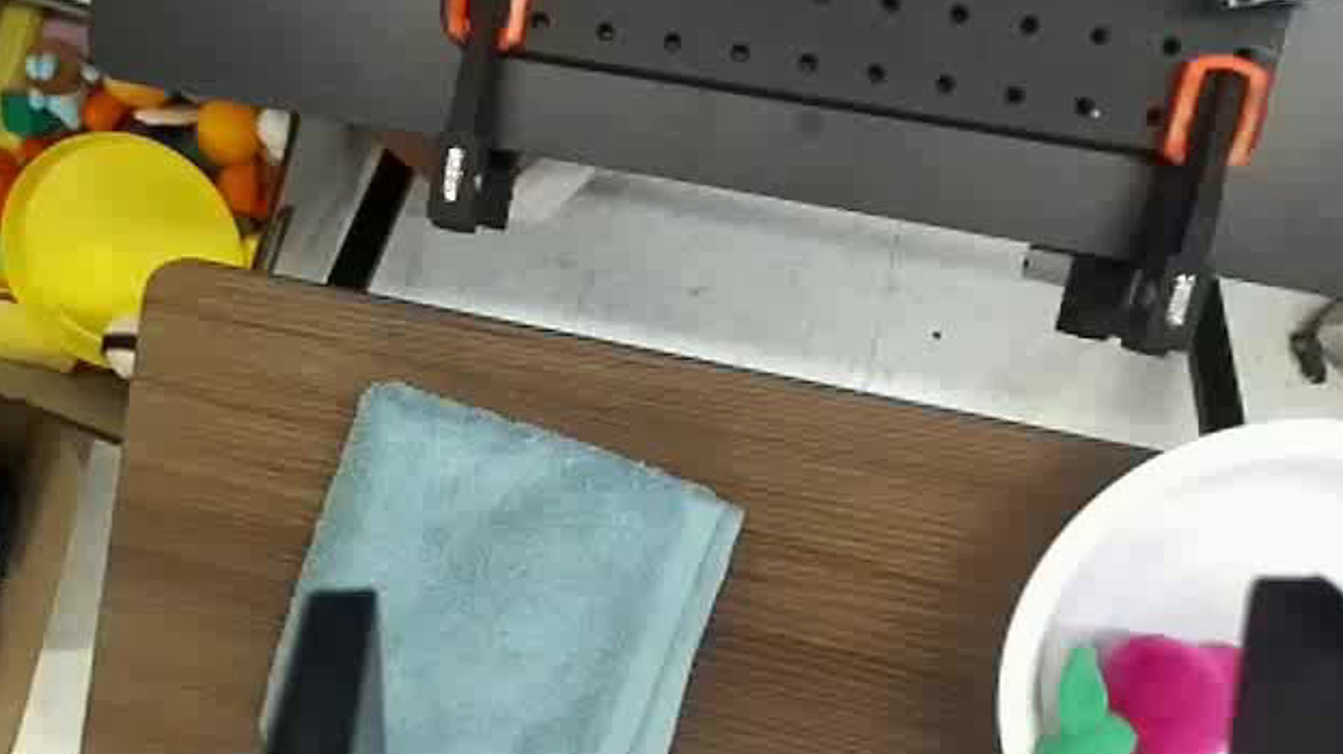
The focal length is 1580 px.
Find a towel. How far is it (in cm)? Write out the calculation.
Pixel: (537, 552)
Opposite edges: (308, 558), (684, 684)
Apparent size = √((684 − 308)² + (684 − 558)²) = 397 px
True size ≈ 16.5 cm
Distance from the camera = focal length × true size / apparent size = 1580 × 16.5 / 397 = 65.7 cm
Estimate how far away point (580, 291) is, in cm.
132.1
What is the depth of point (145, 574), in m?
0.707
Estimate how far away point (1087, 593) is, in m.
0.582
